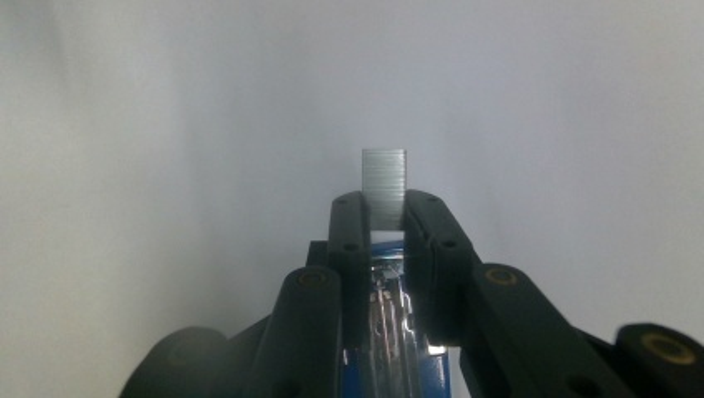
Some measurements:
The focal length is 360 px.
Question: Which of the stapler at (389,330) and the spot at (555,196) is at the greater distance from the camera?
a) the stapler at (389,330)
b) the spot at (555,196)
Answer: b) the spot at (555,196)

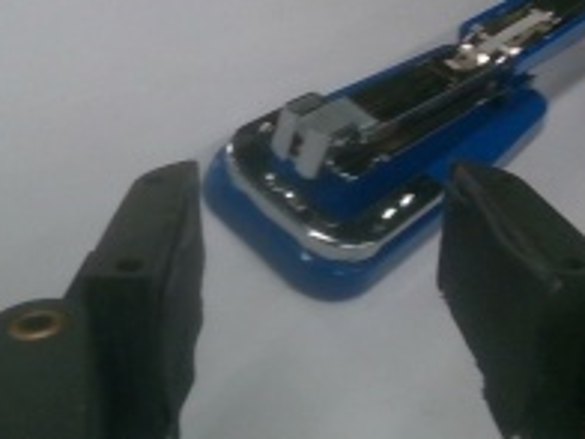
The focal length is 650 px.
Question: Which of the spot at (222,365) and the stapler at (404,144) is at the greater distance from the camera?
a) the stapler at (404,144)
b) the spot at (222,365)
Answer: a) the stapler at (404,144)

